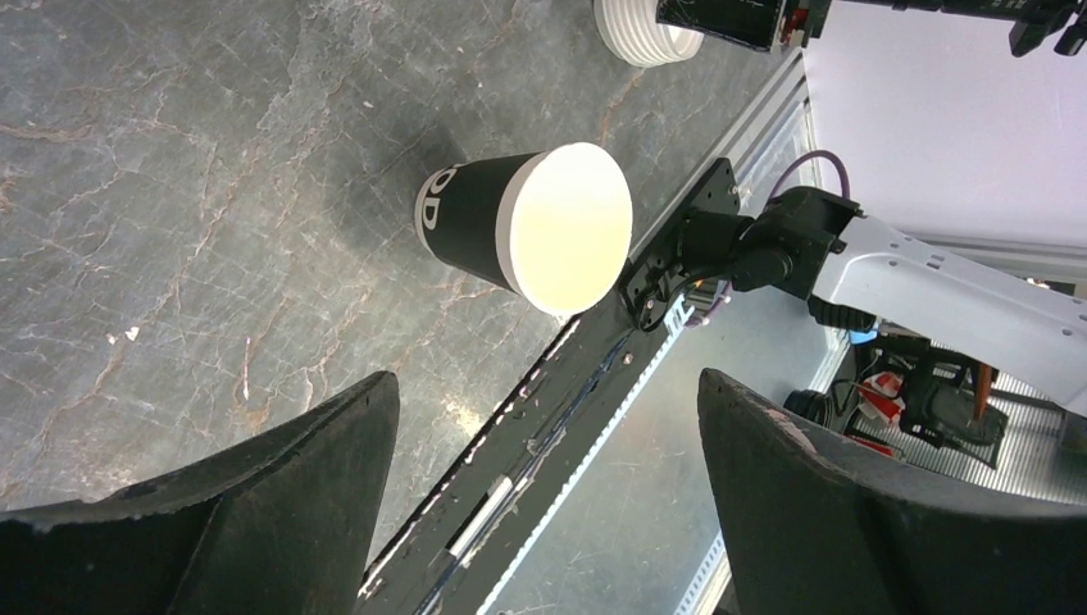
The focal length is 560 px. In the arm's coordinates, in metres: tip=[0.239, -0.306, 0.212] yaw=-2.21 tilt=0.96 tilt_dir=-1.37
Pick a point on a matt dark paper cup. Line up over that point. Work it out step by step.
Matt dark paper cup: at (522, 217)
Where the gripper would land: (282, 282)
Offset right in the picture ≈ 0.075 m
Offset up in the picture ≈ 0.035 m
Picture right, in the arm's axes = (cos(yaw), sin(yaw)) = (cos(-2.21), sin(-2.21)) = (-0.597, -0.803)
Picture up, in the arm's axes = (-sin(yaw), cos(yaw)) = (0.803, -0.597)
Move = offset right · picture right + offset up · picture up = 0.075 · (-0.597, -0.803) + 0.035 · (0.803, -0.597) = (-0.017, -0.081) m
New position = tip + move = (0.239, -0.306) + (-0.017, -0.081) = (0.222, -0.387) m
Length of the move = √((-0.017)² + (-0.081)²) = 0.083 m
Lined up to begin with (within 0.02 m)? 0.083 ≥ 0.02, so no
